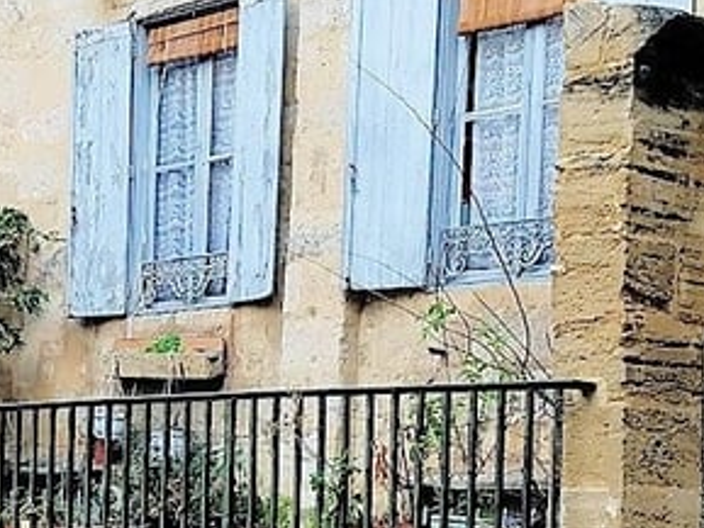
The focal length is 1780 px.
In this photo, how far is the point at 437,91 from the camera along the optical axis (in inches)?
355

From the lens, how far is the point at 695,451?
6.28 metres

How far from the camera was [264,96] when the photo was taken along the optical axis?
9.69 metres

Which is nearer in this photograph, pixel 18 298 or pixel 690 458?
pixel 690 458

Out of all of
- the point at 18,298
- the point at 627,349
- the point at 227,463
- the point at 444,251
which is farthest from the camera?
the point at 18,298

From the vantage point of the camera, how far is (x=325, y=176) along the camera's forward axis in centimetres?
951

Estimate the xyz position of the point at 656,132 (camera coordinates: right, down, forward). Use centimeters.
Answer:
(104, -45, 623)

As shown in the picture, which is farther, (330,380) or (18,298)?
(18,298)

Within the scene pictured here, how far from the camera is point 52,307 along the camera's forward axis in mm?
10861

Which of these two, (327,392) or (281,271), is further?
(281,271)

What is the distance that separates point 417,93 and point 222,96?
1596 millimetres

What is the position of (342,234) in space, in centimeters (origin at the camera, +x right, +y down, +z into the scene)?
(-5, -15, 931)

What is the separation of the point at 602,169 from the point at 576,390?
0.76 m

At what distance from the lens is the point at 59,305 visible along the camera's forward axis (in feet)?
35.5

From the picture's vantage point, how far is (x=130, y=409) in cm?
801

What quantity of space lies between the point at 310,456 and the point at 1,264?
275 centimetres

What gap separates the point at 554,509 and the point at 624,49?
160cm

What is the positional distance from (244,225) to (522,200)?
1719 mm

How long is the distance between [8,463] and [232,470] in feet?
8.28

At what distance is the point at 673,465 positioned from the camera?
6.18m

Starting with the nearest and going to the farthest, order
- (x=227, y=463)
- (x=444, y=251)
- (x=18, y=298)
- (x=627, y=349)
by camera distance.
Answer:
(x=627, y=349) < (x=227, y=463) < (x=444, y=251) < (x=18, y=298)

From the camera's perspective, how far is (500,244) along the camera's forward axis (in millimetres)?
8736

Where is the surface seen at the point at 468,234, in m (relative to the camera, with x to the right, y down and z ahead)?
(0.58, -0.14, 8.91)
